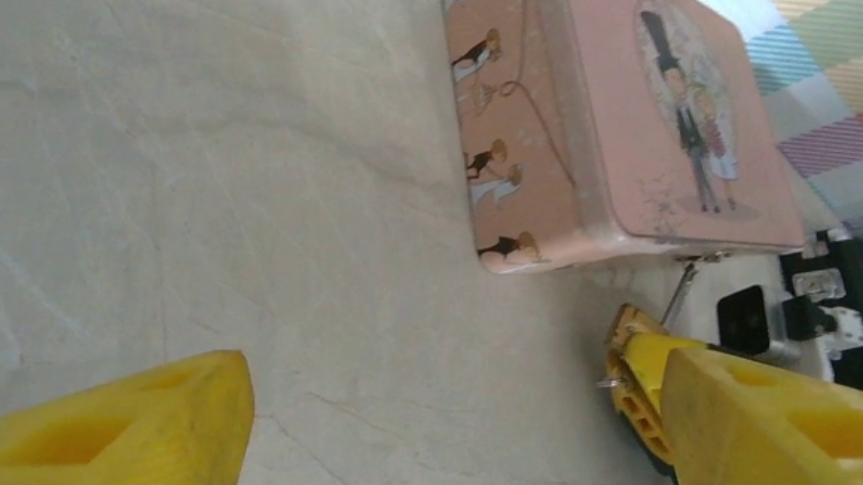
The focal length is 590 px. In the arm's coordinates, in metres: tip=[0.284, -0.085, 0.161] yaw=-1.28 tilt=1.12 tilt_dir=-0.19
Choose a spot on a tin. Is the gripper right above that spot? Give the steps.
Tin: at (640, 98)
Where the gripper would land: (147, 422)
Offset right in the image ≈ 0.179 m
Offset up in the image ≈ 0.154 m
Image right, in the arm's axes = (cos(yaw), sin(yaw)) = (cos(-1.28), sin(-1.28)) = (0.287, -0.958)
Image up, in the arm's axes = (-sin(yaw), cos(yaw)) = (0.958, 0.287)
Move = offset right * image right + offset up * image up = 0.179 * (0.287, -0.958) + 0.154 * (0.958, 0.287) = (0.199, -0.127) m
Goal = tip + move = (0.284, -0.085) + (0.199, -0.127) = (0.483, -0.212) m
Distance to move = sqrt(0.199^2 + (-0.127)^2) = 0.236 m
Lined up (within 0.02 m)? 0.236 >= 0.02, so no
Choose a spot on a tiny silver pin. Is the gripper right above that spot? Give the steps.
Tiny silver pin: at (610, 381)
Where the gripper would land: (147, 422)
Offset right in the image ≈ 0.225 m
Offset up in the image ≈ 0.026 m
Image right, in the arm's axes = (cos(yaw), sin(yaw)) = (cos(-1.28), sin(-1.28)) = (0.287, -0.958)
Image up, in the arm's axes = (-sin(yaw), cos(yaw)) = (0.958, 0.287)
Move = offset right * image right + offset up * image up = 0.225 * (0.287, -0.958) + 0.026 * (0.958, 0.287) = (0.089, -0.208) m
Goal = tip + move = (0.284, -0.085) + (0.089, -0.208) = (0.373, -0.293) m
Distance to move = sqrt(0.089^2 + (-0.208)^2) = 0.226 m
Lined up (within 0.02 m)? 0.226 >= 0.02, so no
